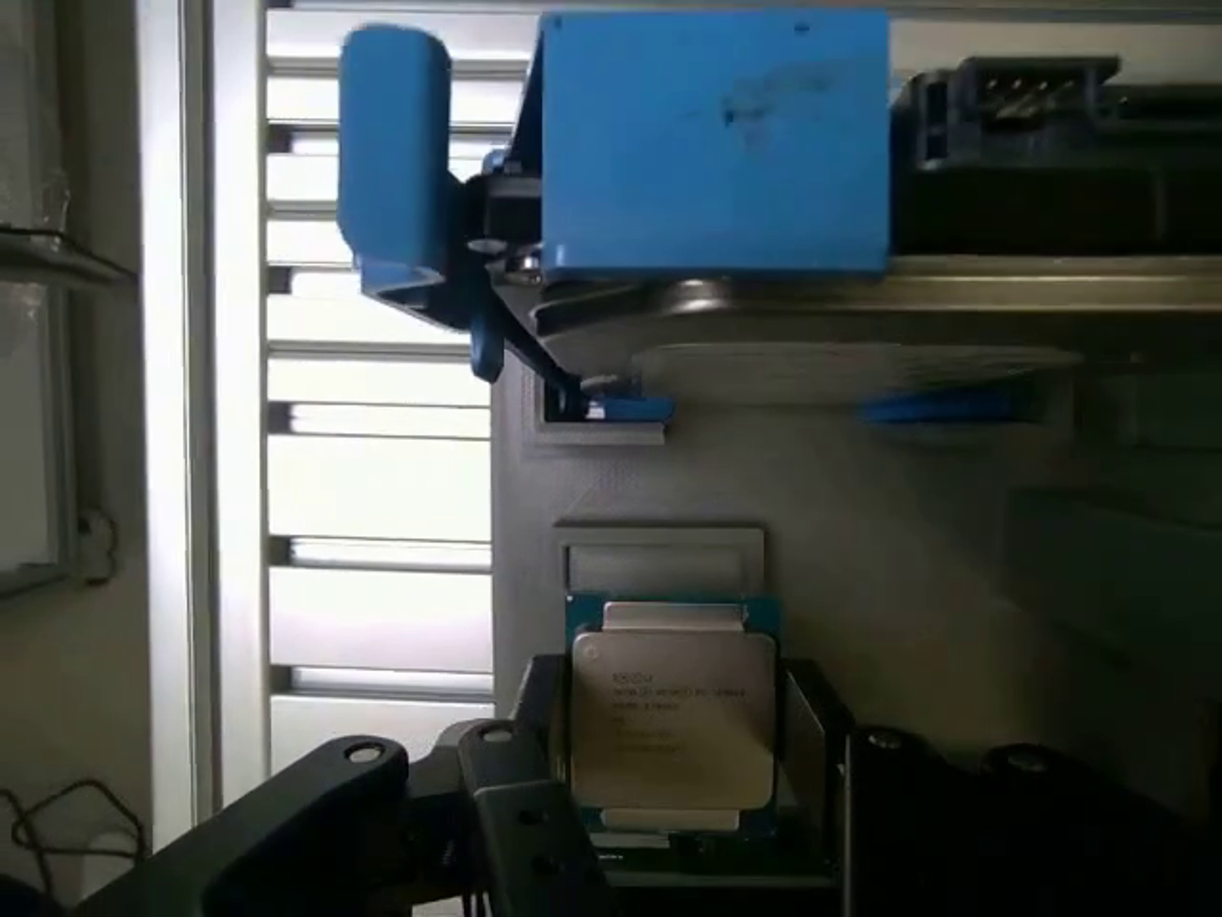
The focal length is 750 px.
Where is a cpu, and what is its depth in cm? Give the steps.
Pixel: (673, 717)
Opposite edges: (674, 602), (674, 830)
Size in pixels = 830 - 602 = 228 px
Real size ≈ 4.3 cm
Depth = focal length * real size / size in pixels = 750 * 4.3 / 228 = 14.1 cm
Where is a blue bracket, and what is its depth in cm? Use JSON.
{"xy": [709, 144], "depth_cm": 5.5}
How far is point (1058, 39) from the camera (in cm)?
20.7
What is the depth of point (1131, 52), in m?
0.206
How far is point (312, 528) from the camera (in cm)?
22.3
